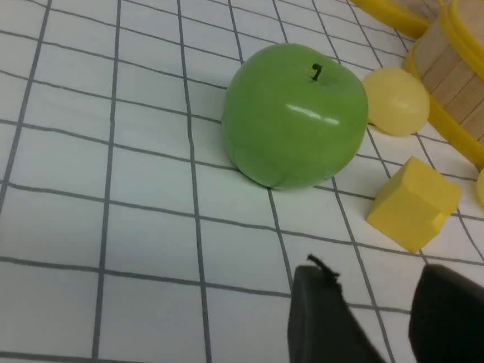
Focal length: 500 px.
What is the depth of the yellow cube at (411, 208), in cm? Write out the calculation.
Actual size ≈ 4.7 cm
Endpoints: (390, 238), (438, 172)
Size in pixels = √((438 − 390)² + (238 − 172)²) = 82 px
Depth = focal length × actual size / size in pixels = 500 × 4.7 / 82 = 28.7 cm
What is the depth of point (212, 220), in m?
0.263
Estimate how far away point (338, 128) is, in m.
0.254
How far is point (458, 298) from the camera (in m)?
0.101
